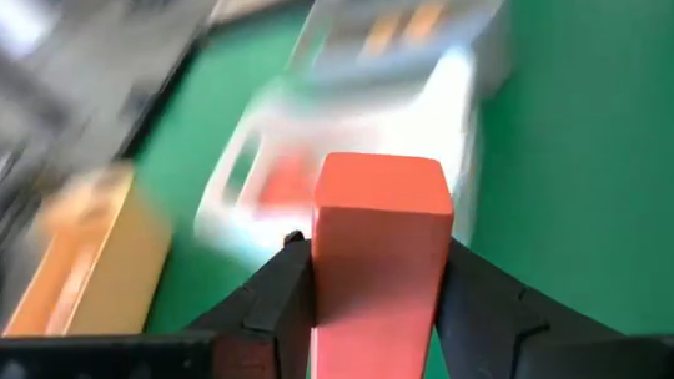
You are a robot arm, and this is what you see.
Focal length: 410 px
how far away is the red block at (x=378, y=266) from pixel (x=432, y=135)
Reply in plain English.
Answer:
Just about 28.0 centimeters.
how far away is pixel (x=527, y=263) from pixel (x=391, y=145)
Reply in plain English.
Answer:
Just about 15.1 centimeters.
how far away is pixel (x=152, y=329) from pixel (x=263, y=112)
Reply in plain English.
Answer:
Just about 24.1 centimeters.
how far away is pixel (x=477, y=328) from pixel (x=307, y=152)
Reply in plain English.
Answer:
Just about 34.6 centimeters.
